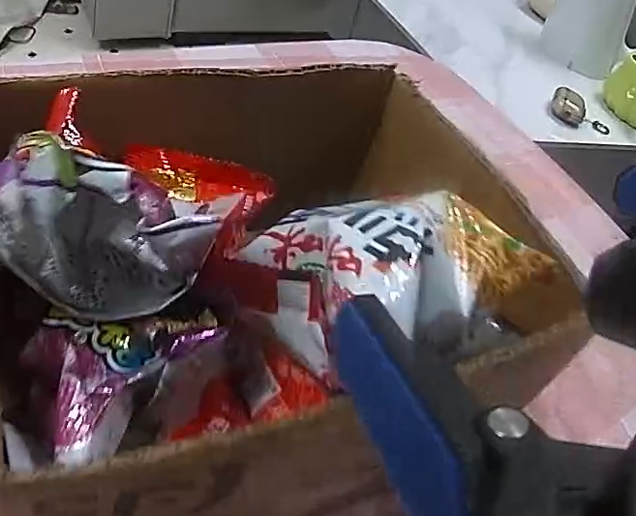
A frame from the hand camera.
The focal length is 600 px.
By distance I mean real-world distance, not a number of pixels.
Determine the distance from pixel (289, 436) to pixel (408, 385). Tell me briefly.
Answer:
Somewhere around 85 millimetres.
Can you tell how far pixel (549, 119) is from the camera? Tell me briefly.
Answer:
Roughly 938 millimetres.
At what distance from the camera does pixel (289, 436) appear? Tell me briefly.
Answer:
Somewhere near 170 millimetres.
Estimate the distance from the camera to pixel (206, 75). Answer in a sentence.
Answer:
I'd estimate 269 millimetres.
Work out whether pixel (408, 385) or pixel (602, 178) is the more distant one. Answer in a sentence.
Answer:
Pixel (602, 178) is farther.
